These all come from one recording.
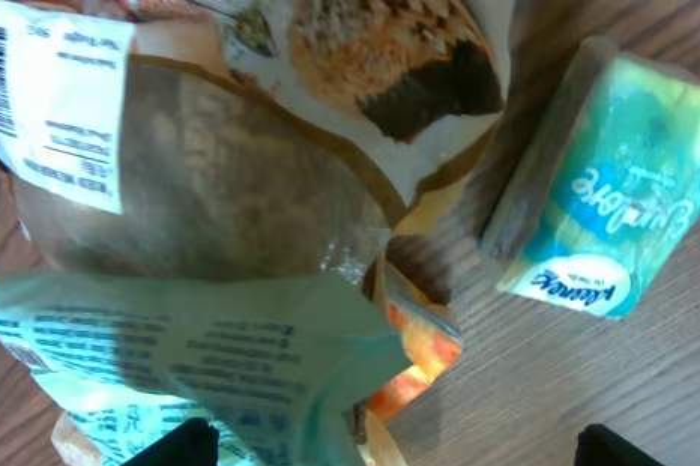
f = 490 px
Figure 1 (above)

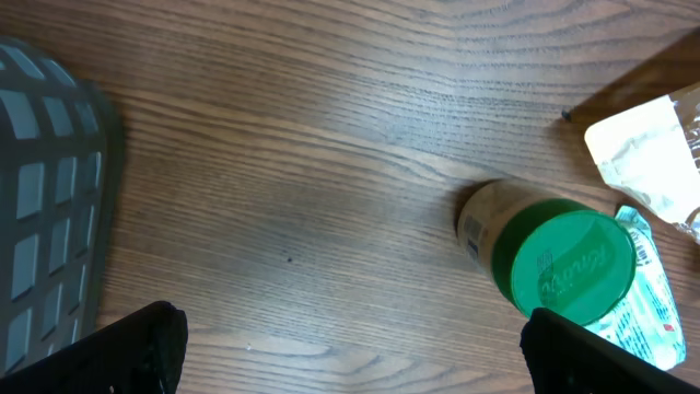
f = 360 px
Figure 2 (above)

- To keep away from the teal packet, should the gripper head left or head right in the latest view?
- left
